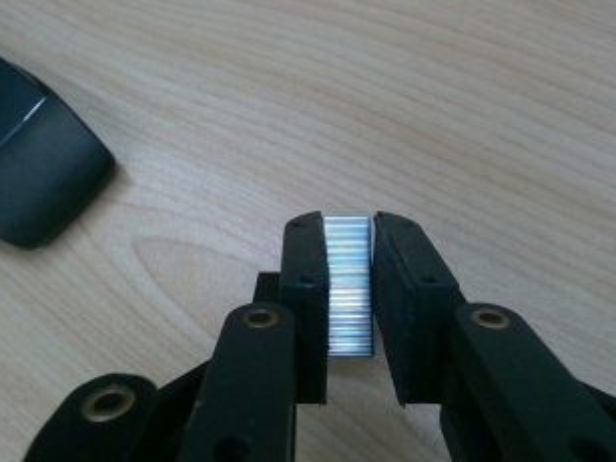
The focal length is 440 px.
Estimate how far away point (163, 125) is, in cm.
15.1
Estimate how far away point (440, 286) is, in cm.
7.3
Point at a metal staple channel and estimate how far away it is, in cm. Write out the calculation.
Position in the image: (348, 229)
Edges: (346, 217), (349, 354)
Size in the image = √((349 - 346)² + (354 - 217)²) = 137 px
Physical size ≈ 3.3 cm
Distance from the camera = focal length · physical size / size in the image = 440 · 3.3 / 137 = 10.6 cm
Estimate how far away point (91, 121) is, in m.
0.15
